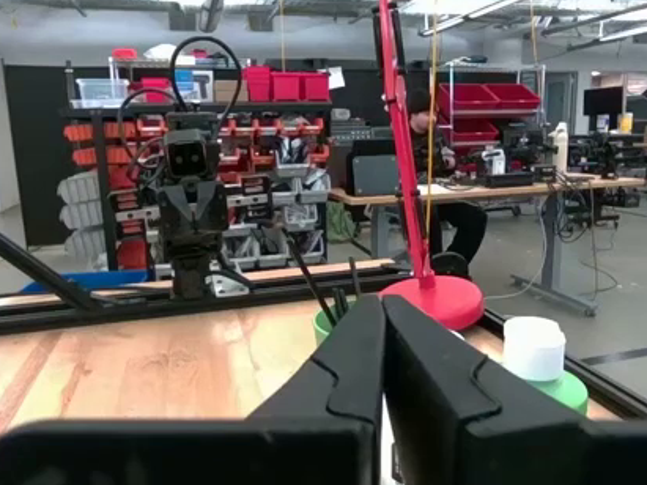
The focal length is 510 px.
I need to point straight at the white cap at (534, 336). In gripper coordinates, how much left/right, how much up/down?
right by 3.3in and down by 2.9in

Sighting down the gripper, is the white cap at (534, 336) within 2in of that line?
no

